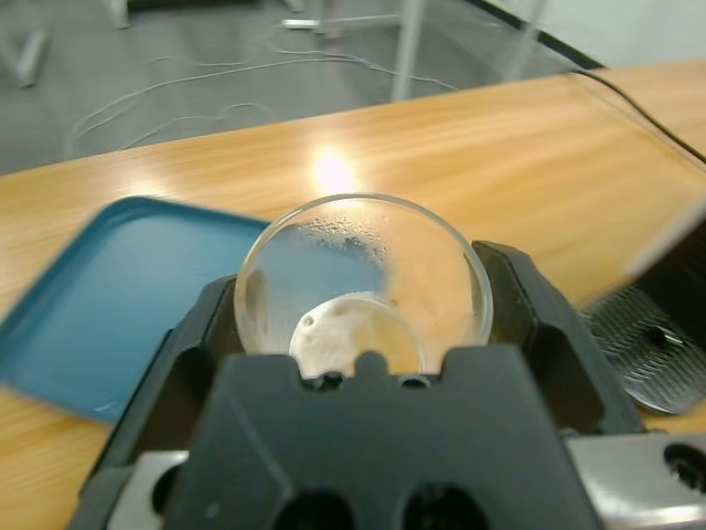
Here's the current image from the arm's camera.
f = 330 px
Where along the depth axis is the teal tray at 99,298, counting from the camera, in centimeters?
~23.1cm
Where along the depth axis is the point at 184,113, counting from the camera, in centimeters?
~167.8cm
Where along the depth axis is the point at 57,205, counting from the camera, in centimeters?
~27.9cm
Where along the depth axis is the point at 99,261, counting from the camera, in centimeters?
~24.9cm
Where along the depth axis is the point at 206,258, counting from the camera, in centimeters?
~25.7cm
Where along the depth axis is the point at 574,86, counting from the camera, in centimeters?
~47.5cm
